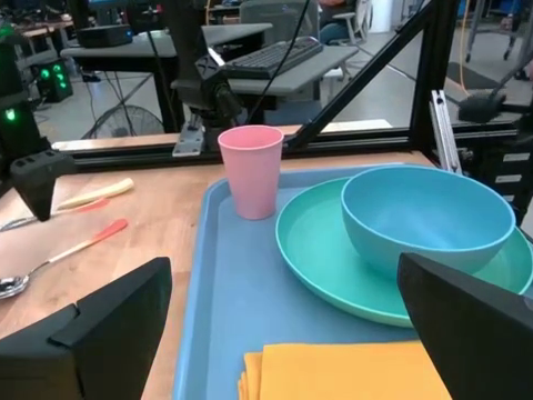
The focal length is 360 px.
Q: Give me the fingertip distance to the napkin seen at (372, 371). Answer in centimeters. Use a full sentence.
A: The distance from the fingertips to the napkin is 22.0 cm.
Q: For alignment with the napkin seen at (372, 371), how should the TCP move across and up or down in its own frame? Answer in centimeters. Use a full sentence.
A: The alignment correction needed for the napkin seen at (372, 371) in the tool frame is 8.7 cm right and 16.2 cm down.
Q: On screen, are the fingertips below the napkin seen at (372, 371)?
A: No.
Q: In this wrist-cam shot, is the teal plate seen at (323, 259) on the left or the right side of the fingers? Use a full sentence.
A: To reach the teal plate, the hand has to go right.
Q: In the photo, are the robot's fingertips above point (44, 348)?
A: Yes.
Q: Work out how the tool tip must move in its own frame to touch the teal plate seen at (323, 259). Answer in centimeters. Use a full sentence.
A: The TCP reaches the teal plate seen at (323, 259) after a tool-frame translation of 7.4 cm right, 14.2 cm down and 26.4 cm forward.
